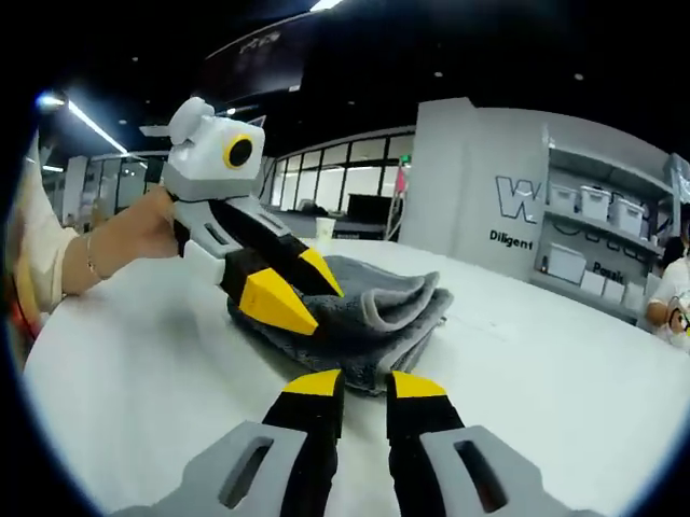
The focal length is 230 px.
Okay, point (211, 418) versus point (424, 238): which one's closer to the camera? Point (211, 418).
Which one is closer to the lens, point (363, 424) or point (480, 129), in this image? Point (363, 424).
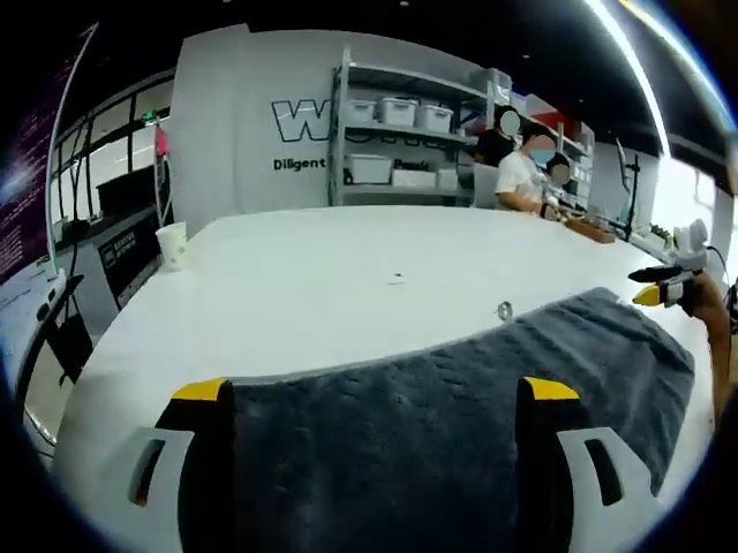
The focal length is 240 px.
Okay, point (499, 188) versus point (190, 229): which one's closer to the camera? Point (499, 188).
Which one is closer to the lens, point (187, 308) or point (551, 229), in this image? Point (187, 308).
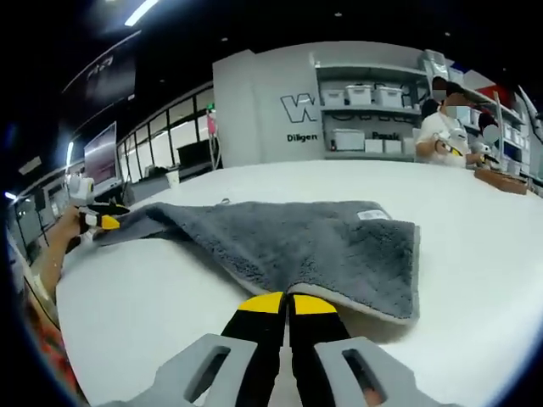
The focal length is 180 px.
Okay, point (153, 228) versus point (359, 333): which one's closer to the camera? Point (359, 333).
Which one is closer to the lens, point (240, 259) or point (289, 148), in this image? Point (240, 259).
